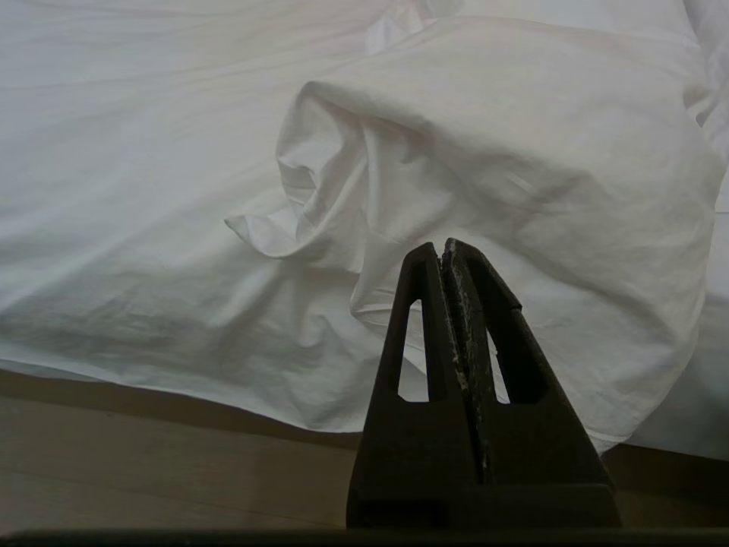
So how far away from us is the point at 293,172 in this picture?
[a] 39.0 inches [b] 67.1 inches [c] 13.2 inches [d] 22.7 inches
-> c
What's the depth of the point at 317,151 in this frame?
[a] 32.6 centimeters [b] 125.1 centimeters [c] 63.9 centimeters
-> a
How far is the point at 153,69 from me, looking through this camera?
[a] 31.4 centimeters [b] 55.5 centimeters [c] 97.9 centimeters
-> b
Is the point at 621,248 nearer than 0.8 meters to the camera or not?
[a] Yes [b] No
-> a
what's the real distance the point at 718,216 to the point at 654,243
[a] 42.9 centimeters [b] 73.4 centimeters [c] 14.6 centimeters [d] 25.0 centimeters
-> c
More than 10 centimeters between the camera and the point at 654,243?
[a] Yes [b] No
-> a
